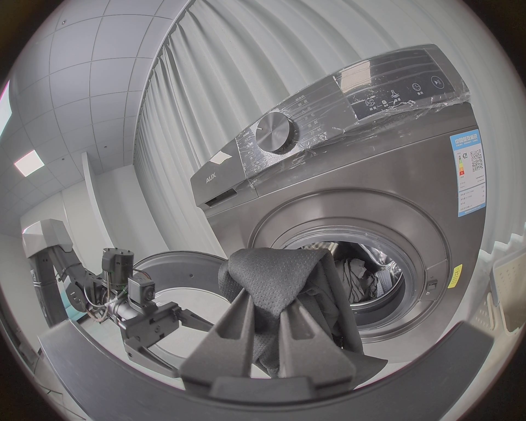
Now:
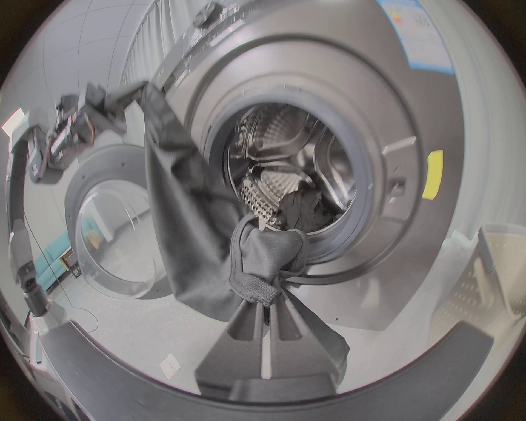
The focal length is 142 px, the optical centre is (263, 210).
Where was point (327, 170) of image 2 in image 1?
hidden
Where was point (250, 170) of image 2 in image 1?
hidden
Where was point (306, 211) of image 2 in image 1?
[355, 284]
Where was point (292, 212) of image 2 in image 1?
[344, 287]
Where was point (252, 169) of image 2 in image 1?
hidden
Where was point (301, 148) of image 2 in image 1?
hidden
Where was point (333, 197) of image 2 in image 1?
[372, 258]
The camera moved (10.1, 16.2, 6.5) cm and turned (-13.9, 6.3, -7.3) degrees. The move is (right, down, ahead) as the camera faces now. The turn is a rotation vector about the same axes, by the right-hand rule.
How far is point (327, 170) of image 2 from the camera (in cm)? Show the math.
Same point in image 1: hidden, so can't triangulate
Depth ~ 43.3 cm
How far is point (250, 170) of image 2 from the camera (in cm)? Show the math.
Same point in image 1: hidden, so can't triangulate
Depth ~ 60.4 cm
